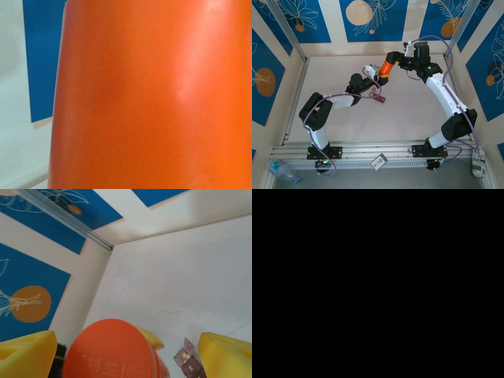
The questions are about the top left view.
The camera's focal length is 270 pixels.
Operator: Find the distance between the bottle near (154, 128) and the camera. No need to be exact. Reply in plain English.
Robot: Relative to the camera, the bottle near (154, 128) sits at a depth of 52 millimetres.
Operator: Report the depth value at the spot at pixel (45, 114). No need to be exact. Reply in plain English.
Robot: The distance between the lens and the spot at pixel (45, 114) is 569 millimetres.
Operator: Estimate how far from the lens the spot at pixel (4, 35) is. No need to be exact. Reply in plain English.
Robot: The camera is separated from the spot at pixel (4, 35) by 471 millimetres.
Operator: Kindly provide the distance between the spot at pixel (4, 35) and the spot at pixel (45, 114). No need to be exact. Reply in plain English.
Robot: The spot at pixel (4, 35) and the spot at pixel (45, 114) sit about 174 millimetres from each other.
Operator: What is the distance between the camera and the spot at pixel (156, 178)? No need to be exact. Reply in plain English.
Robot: The camera's distance to the spot at pixel (156, 178) comes out to 50 millimetres.
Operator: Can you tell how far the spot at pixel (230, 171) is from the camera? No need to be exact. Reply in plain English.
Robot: The range from the camera to the spot at pixel (230, 171) is 54 millimetres.
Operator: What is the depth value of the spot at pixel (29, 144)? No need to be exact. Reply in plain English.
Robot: The image puts the spot at pixel (29, 144) at a depth of 543 millimetres.
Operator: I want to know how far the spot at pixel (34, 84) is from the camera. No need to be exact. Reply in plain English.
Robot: From where the picture was taken, the spot at pixel (34, 84) is about 535 millimetres away.
